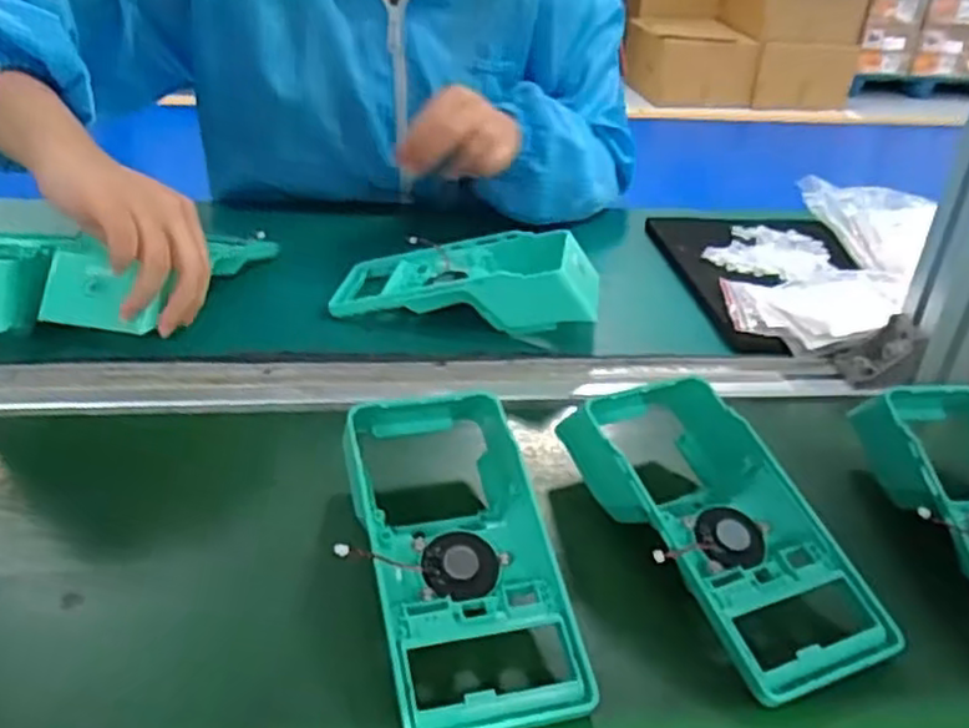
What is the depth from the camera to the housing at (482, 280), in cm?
61.4
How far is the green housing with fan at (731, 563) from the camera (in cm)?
41.9
